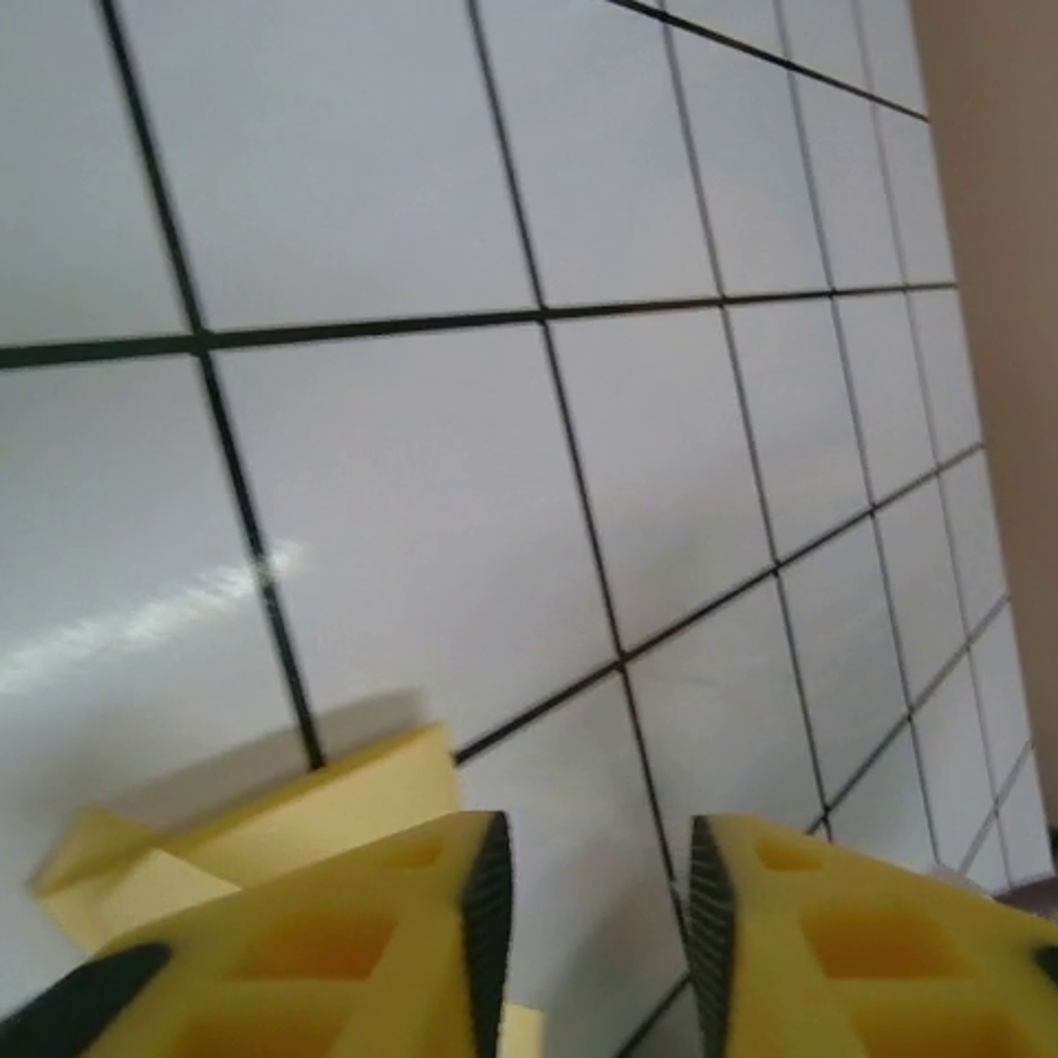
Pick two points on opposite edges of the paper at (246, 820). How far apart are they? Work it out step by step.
Actual span ≈ 8.1 cm
Endpoints: (40, 900), (447, 743)
Span in the image = √((447 − 40)² + (900 − 743)²) = 436 px
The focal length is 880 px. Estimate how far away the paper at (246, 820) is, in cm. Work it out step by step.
Distance = focal length × actual span / span in the image = 880 × 8.1 / 436 = 16.3 cm
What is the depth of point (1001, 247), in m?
0.57
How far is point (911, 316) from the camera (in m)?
0.47
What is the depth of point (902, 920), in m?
0.07
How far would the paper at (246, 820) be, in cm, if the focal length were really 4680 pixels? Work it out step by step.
Distance = focal length × actual span / span in the image = 4680 × 8.1 / 436 = 86.9 cm
